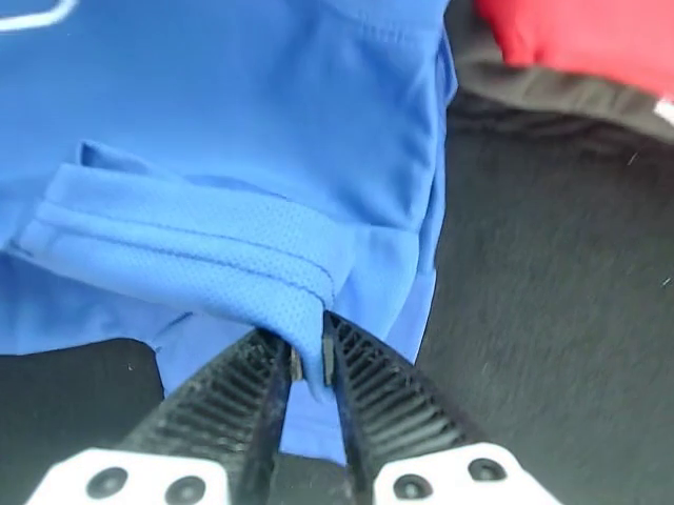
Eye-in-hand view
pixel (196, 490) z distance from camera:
7cm
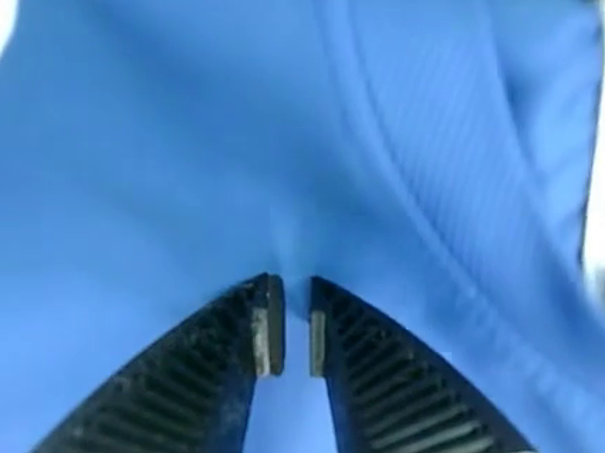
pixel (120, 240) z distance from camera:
13cm
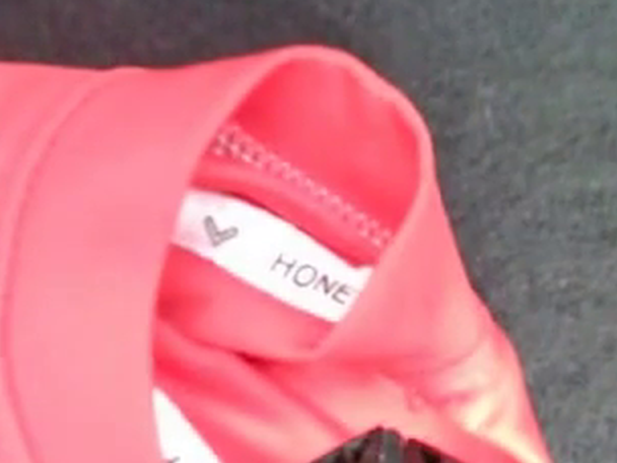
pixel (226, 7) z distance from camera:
14cm
